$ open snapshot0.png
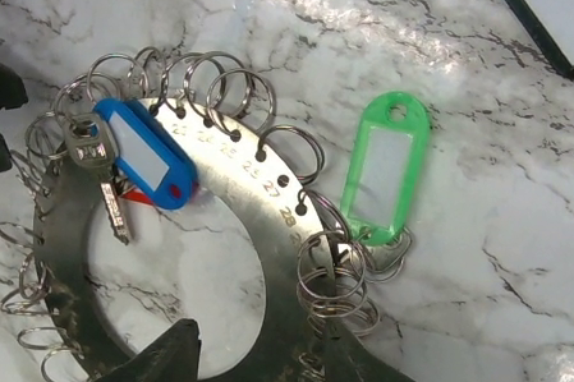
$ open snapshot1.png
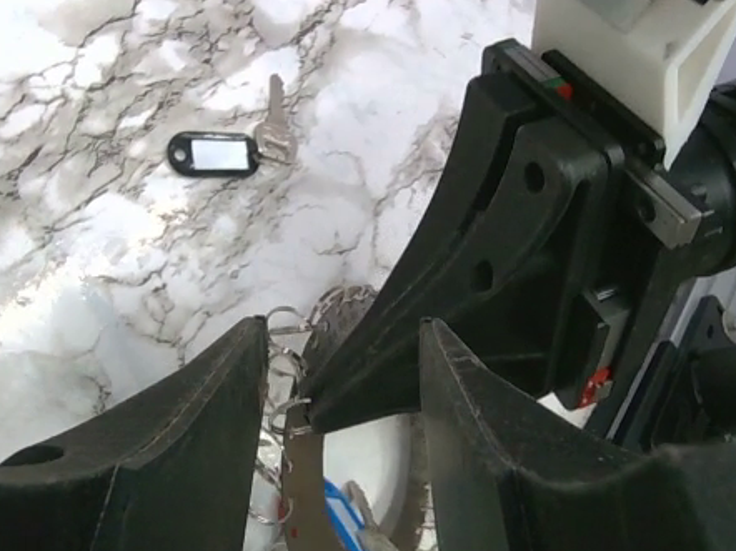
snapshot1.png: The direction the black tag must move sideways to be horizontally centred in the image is right.
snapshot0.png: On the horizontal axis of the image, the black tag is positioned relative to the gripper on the right.
